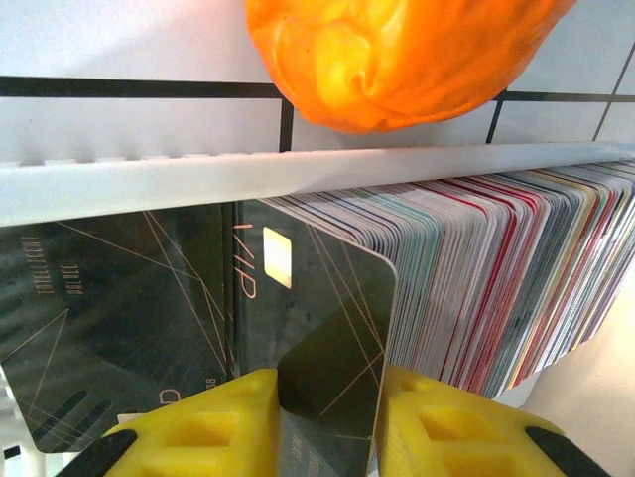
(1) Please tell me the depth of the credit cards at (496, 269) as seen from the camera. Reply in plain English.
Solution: The credit cards at (496, 269) has a depth from the camera of 100 mm.
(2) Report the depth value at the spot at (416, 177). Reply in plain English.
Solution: The spot at (416, 177) is at a depth of 91 mm.
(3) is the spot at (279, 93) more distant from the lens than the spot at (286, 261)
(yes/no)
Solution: Yes.
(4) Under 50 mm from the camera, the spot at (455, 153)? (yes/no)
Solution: No.
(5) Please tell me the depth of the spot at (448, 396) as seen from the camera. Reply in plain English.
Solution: The spot at (448, 396) lies at roughly 73 mm from the camera.
